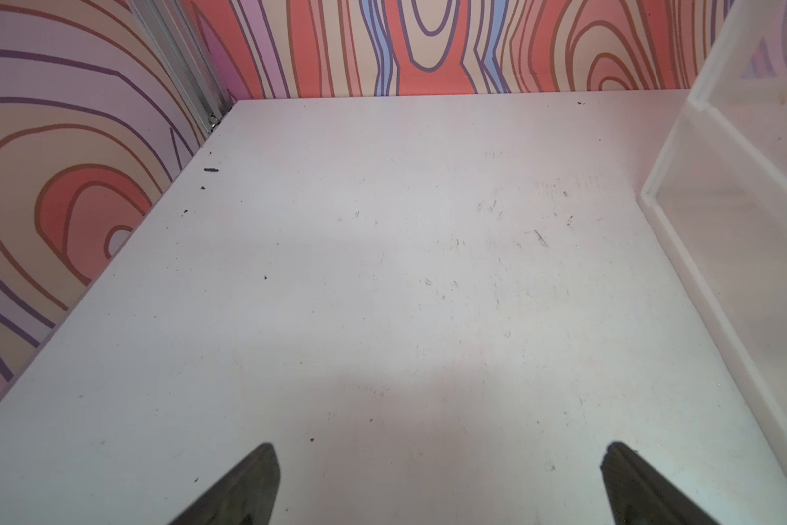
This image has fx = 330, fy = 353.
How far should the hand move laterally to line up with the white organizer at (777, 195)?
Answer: Right 151mm.
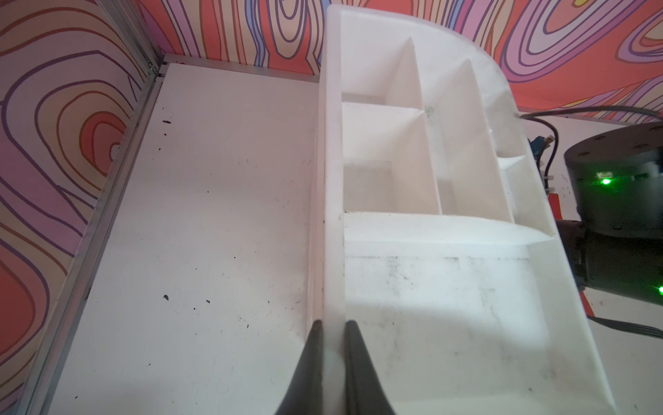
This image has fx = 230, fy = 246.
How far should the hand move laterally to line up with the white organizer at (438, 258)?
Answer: Right 75mm.
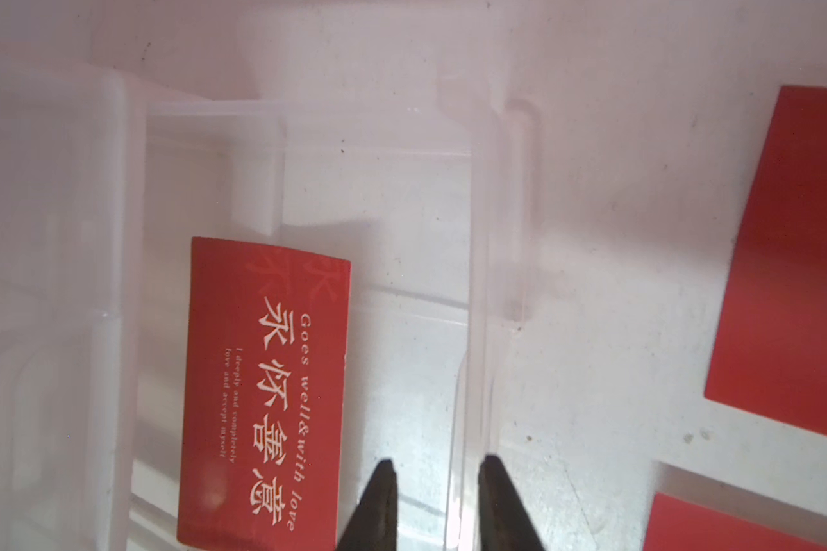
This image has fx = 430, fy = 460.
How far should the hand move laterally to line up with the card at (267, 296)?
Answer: Left 79mm.
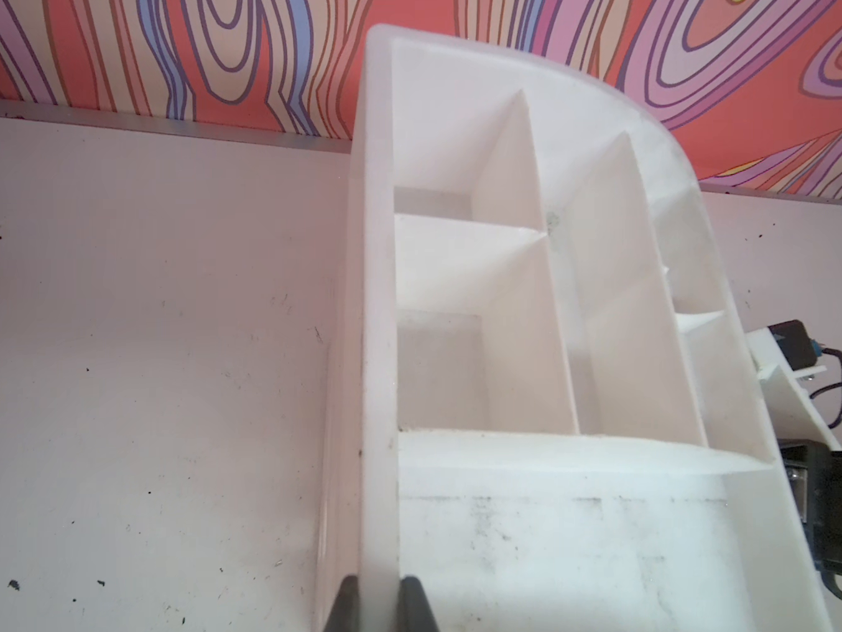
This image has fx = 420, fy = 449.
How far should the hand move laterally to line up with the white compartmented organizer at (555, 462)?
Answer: Right 63mm.
